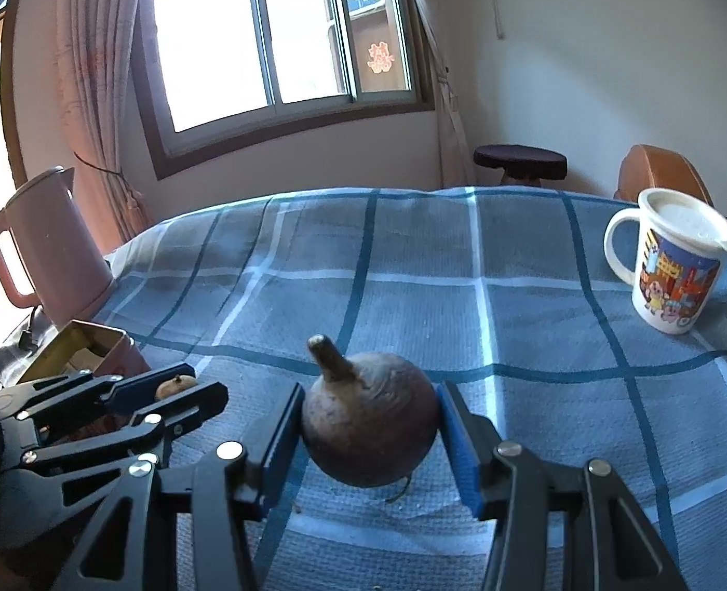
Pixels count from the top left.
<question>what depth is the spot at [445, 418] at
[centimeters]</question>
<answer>9.6 centimeters</answer>
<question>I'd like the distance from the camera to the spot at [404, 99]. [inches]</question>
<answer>72.1 inches</answer>
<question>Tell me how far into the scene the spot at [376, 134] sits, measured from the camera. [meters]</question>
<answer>1.679 meters</answer>
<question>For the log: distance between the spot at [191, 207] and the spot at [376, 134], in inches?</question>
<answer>44.1 inches</answer>
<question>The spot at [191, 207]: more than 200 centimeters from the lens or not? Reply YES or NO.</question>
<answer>NO</answer>
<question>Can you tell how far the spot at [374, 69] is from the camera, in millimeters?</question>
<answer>1651 millimeters</answer>
